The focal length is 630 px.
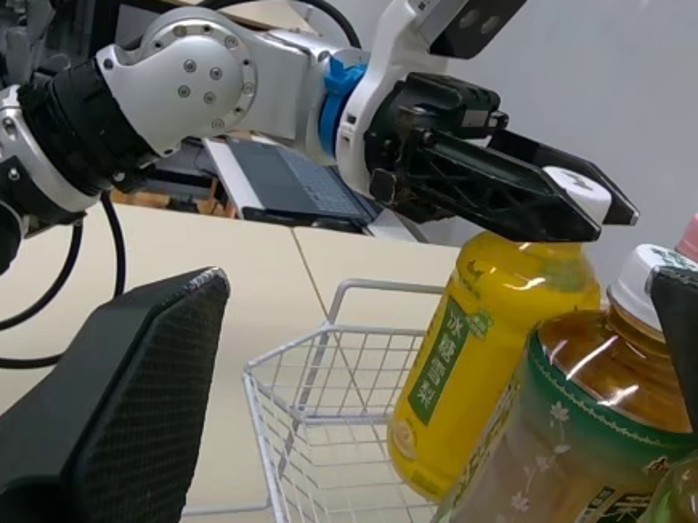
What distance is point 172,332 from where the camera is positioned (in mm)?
80

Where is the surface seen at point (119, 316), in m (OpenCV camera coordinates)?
(-0.027, 0.006, 0.077)

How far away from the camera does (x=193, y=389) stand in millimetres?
88

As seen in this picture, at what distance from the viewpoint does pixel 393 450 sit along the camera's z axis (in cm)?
32.6

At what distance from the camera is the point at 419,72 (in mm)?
292

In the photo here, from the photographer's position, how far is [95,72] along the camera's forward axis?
301 mm

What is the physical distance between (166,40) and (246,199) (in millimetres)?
737

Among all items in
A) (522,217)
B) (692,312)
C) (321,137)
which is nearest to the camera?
(692,312)

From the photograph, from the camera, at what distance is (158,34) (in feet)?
0.986

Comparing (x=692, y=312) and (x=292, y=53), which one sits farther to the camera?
(x=292, y=53)

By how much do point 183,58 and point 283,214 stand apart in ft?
2.425

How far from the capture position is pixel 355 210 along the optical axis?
1.075 metres

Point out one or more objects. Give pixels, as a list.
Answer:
- laptop (286, 182)

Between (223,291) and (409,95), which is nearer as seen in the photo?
(223,291)

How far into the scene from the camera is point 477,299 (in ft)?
0.860

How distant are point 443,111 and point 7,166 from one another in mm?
203

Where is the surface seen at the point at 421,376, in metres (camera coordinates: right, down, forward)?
(0.035, 0.055, 0.304)

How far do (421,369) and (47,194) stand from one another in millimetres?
197
